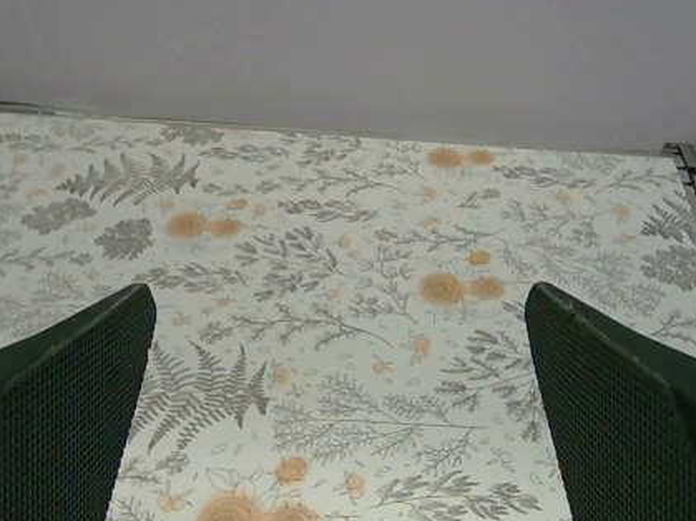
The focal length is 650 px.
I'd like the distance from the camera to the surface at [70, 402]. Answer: Around 106 millimeters.
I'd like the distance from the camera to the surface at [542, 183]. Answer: Around 690 millimeters.
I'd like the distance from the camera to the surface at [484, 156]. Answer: Around 728 millimeters.
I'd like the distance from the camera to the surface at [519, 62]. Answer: Around 707 millimeters.
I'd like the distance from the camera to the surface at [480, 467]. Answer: Around 461 millimeters.
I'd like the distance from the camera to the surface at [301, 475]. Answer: Around 458 millimeters.
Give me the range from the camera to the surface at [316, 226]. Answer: Depth: 649 millimeters.
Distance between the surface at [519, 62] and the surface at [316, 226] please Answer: The distance is about 293 millimeters.
